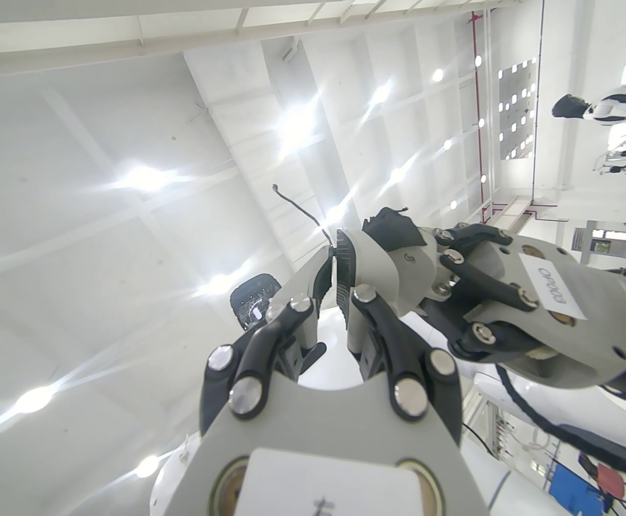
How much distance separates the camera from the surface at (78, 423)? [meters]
That's 2.058 meters.
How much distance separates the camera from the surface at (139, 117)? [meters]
That's 2.027 meters.
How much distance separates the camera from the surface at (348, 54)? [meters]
That's 2.945 meters.
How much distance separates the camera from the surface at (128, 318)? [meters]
That's 2.177 meters.
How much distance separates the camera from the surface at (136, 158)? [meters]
That's 2.025 meters.
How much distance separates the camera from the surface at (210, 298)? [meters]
That's 2.552 meters.
